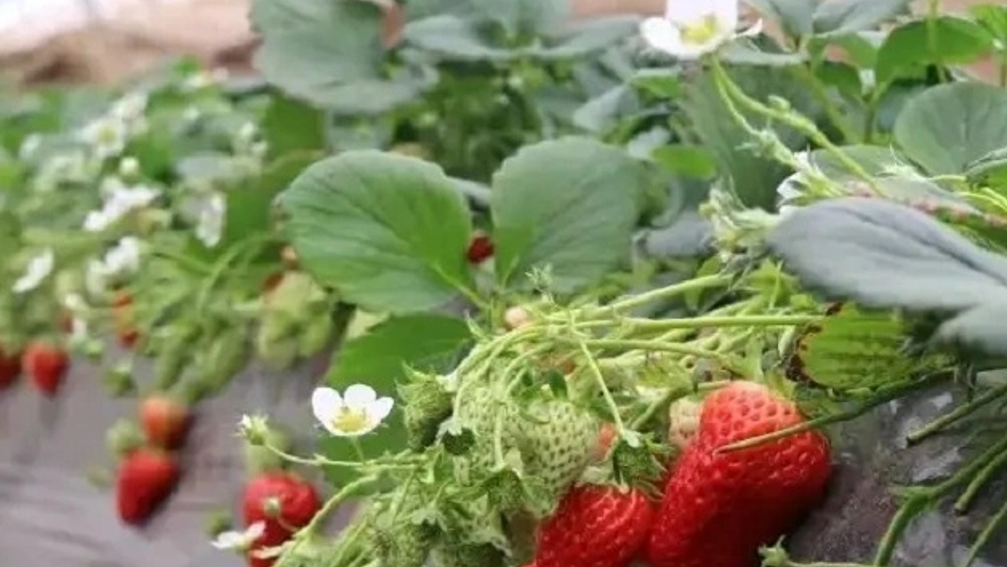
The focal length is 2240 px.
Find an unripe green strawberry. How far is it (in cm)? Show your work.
Location: (557, 444)
Edges: (553, 502), (562, 399)
Apparent size = sqrt((562 - 553)**2 + (502 - 399)**2) = 103 px
True size ~ 2.6 cm
Depth = focal length * true size / apparent size = 2240 * 2.6 / 103 = 56.5 cm
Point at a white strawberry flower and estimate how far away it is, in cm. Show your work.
Location: (695, 21)
Edges: (641, 36), (759, 21)
Apparent size = sqrt((759 - 641)**2 + (36 - 21)**2) = 119 px
True size ~ 3.0 cm
Depth = focal length * true size / apparent size = 2240 * 3.0 / 119 = 56.5 cm
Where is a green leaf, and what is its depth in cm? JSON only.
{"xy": [903, 260], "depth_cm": 42.1}
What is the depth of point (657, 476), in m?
0.573
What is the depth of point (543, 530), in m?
0.583
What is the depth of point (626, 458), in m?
0.559
